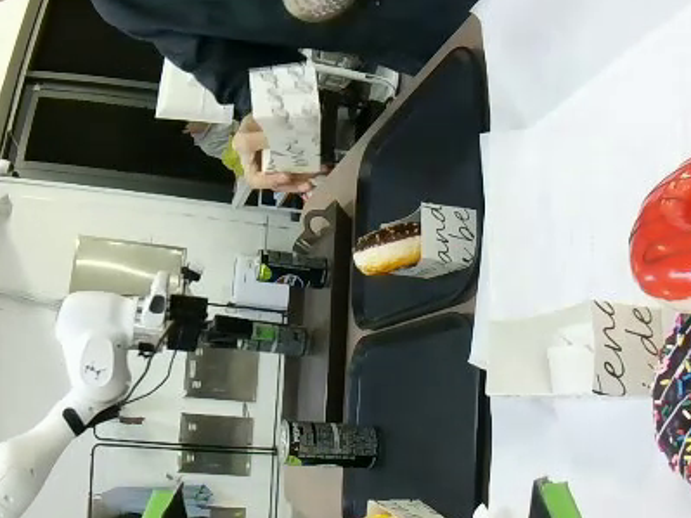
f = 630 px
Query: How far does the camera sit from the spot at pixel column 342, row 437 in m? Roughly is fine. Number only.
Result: 0.6
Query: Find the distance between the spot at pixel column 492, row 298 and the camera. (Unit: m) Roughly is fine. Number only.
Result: 0.4
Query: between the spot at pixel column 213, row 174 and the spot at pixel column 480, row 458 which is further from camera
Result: spot at pixel column 213, row 174
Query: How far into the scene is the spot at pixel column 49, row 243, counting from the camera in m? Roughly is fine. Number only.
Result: 3.8
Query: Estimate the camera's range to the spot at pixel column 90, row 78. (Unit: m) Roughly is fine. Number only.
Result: 4.1
